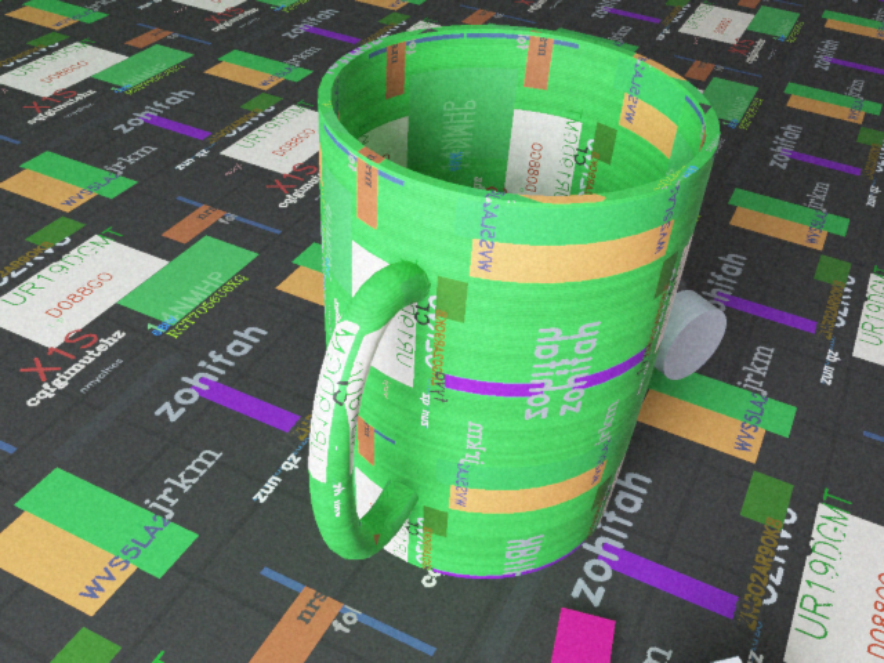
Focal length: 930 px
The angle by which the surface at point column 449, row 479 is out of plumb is 2°.
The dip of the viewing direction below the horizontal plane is 39°.
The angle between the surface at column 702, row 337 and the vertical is 0°.
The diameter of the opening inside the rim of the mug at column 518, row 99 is 9.2 centimeters.
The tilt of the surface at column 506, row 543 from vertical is 3°.
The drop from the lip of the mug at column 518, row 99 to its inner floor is 12.2 centimeters.
